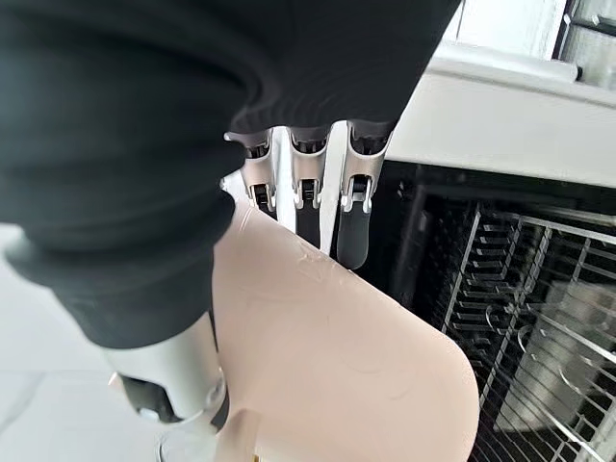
Query: How far does the camera sit from point 552,25?
Result: 70.6cm
Query: i need the depth for point 527,344
Result: 47.6cm
Query: Where along the depth axis is point 72,166, counting from the camera?
Result: 4.5cm
Query: Along the viewing direction, how far away is point 164,352?
Result: 6.7cm
Query: Next, the distance between point 221,346 and point 527,344.
Result: 56.0cm
Query: Which of these is closer to the viewer: point 221,346 or point 207,288?
Result: point 207,288
Query: please estimate depth for point 144,361
Result: 6.6cm
Query: Determine the distance from point 552,25 to point 144,361.
Result: 106.3cm
